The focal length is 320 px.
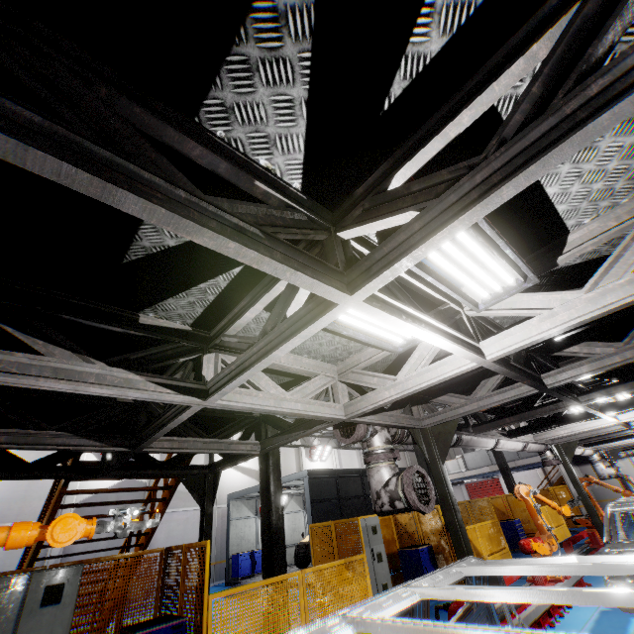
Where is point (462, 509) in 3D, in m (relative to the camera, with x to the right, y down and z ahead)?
(6.22, 8.25, 13.58)

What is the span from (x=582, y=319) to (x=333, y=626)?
2.87 meters

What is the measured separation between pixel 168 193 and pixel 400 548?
494 inches

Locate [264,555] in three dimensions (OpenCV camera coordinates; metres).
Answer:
(-1.20, 5.48, 7.30)

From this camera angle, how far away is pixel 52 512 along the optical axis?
6.04 m

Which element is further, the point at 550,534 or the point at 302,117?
the point at 550,534

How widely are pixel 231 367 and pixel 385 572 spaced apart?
1000cm

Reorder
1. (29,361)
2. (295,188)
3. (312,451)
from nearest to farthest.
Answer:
(295,188) < (29,361) < (312,451)

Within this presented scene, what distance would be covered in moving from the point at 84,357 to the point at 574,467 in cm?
3009

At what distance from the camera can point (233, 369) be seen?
116 inches

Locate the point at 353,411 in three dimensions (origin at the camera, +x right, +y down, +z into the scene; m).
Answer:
(0.49, 1.29, 4.32)

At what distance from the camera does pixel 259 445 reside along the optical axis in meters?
5.61

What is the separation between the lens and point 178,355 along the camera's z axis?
323 cm

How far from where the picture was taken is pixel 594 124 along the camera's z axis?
4.01 ft

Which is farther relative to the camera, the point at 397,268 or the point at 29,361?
the point at 29,361

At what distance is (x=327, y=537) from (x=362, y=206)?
942 cm

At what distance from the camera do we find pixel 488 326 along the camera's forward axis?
3.90 meters

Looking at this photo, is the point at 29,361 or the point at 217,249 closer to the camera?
the point at 217,249

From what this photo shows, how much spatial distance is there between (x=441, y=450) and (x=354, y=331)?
3.29 m

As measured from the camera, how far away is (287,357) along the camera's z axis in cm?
422

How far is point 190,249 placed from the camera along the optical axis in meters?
2.53

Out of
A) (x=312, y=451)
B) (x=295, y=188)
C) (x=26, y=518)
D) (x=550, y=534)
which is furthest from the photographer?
(x=312, y=451)

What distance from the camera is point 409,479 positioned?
4.29m
